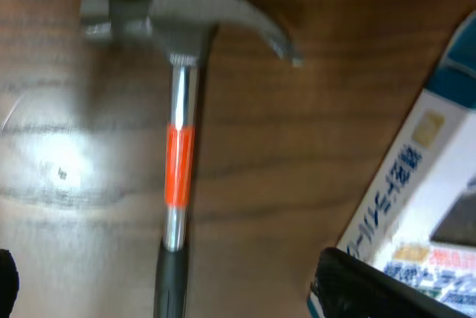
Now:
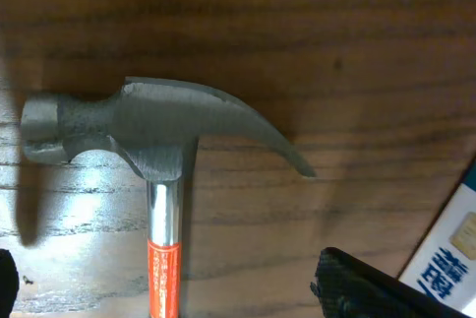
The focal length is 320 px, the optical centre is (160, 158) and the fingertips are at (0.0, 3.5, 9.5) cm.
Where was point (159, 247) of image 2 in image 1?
[177, 127]
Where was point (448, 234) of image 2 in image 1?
[411, 132]
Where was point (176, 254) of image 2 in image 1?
[190, 138]
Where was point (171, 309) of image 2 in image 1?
[183, 193]
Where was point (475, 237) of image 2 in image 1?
[428, 130]
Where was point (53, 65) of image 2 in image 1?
out of view
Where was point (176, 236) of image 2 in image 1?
[191, 122]
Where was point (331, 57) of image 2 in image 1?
out of view
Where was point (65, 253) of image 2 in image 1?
[95, 148]
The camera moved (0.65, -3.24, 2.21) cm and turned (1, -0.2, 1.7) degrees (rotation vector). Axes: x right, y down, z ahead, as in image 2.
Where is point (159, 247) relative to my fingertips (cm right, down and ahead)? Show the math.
In image 1: (177, 127)
Lens distortion: small
With the camera's turn undone = (177, 127) rotated by (-1, 0.2, -1.7) degrees = (177, 132)
Disparity in y = 132 - 247 = -115 px
Pixels from centre = 132 - 158 = -26 px
Depth = (focal length · move down - pixels from centre · move ahead) / disparity = (320 · (-3.24) - (-26) · 2.21) / (-115) = (-1036.8 - (-57.46)) / (-115) = -979.34 / (-115) = 8.5 cm
Right of the camera = (x - centre x) · depth / focal length = (159 - 160) · 8.5 / 320 = 0.0 cm
Down from the camera = (y - centre y) · depth / focal length = (247 - 158) · 8.5 / 320 = 2.4 cm
From the fingertips = (right, down, depth) - fingertips = (0.0, 2.4, 8.5) - (0.0, 3.5, 9.5) = (0.0, -1.1, -1.0) cm
Between the fingers? maybe
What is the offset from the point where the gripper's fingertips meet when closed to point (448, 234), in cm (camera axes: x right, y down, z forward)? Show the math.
In image 1: (411, 132)
Lens distortion: small
With the camera's turn undone = (411, 132) rotated by (-1, 0.2, -1.7) degrees = (412, 130)
Disparity in y = 130 - 234 = -104 px
Pixels from centre = 130 - 158 = -28 px
Depth = (focal length · move down - pixels from centre · move ahead) / disparity = (320 · (-3.24) - (-28) · 2.21) / (-104) = (-1036.8 - (-61.88)) / (-104) = -974.92 / (-104) = 9.4 cm
Right of the camera ≈ 8.6 cm
Down from the camera ≈ 2.3 cm
From the fingertips = (right, down, depth) - fingertips = (8.6, 2.3, 9.4) - (0.0, 3.5, 9.5) = (8.6, -1.2, -0.1) cm
Between the fingers? no
